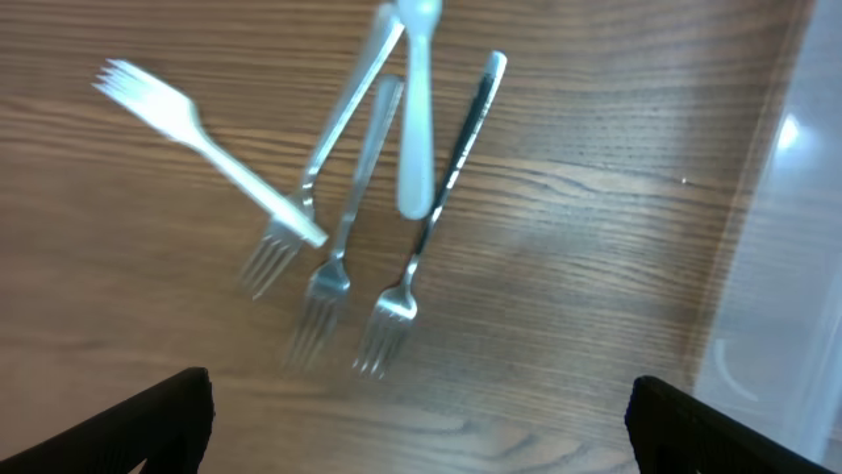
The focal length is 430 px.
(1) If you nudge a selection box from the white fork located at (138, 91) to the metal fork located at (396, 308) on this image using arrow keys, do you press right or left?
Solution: Right.
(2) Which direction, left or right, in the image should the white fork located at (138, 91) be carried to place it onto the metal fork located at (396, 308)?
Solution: Right.
